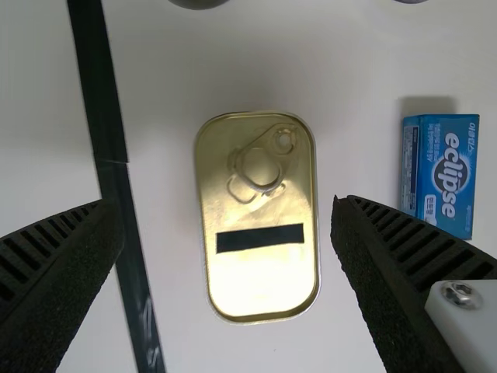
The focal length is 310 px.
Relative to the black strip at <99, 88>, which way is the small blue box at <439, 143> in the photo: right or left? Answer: Right.
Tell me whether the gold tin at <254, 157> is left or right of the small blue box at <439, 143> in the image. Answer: Left.
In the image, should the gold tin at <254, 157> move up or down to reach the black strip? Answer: Up.
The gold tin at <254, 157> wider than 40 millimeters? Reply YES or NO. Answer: YES.
